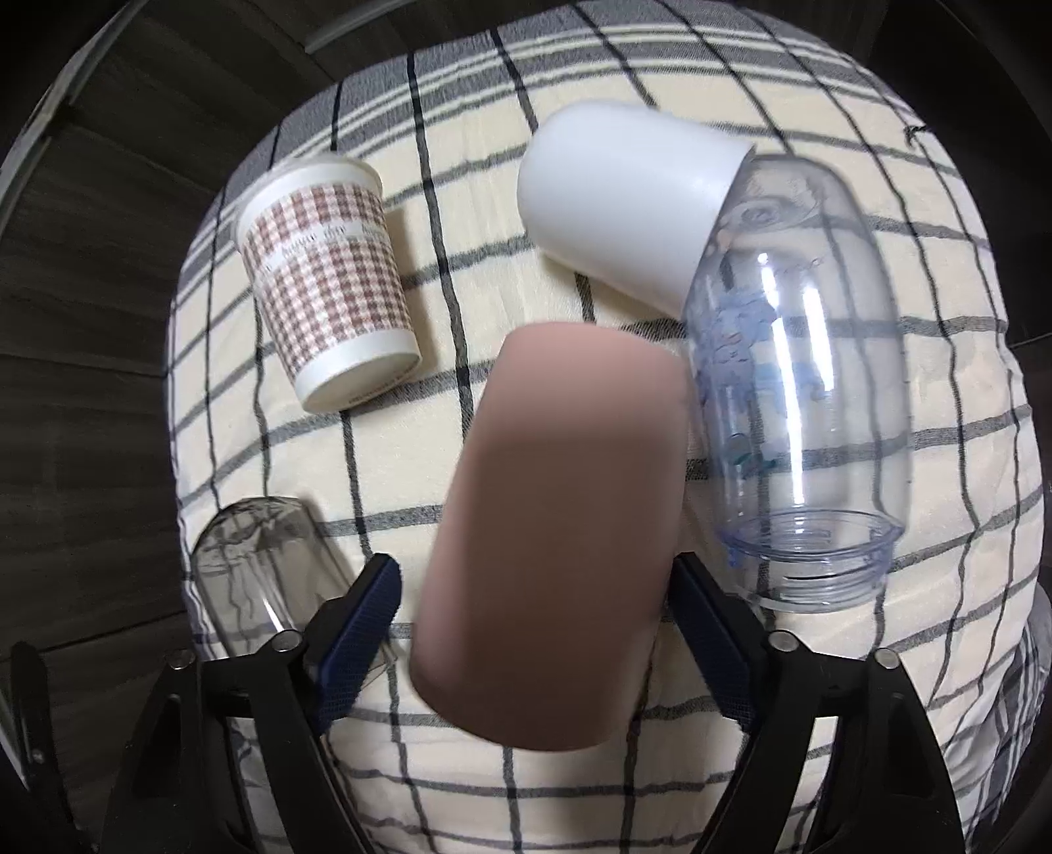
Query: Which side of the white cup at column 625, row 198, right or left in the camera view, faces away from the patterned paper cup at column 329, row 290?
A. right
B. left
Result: A
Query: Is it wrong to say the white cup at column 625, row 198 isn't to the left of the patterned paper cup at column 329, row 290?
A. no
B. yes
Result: A
